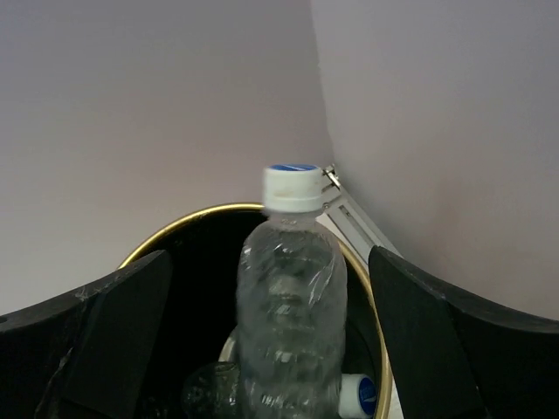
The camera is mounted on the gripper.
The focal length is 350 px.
1. Depth check: which is nearer the camera, point (285, 124) or point (283, 58)?
point (283, 58)
2. How much distance separates the camera from point (49, 59)?
around 286mm
3. whats closer to the camera point (243, 24) or point (514, 277)
point (514, 277)
4. So how far away from us is point (480, 246) in this picture?
around 310mm
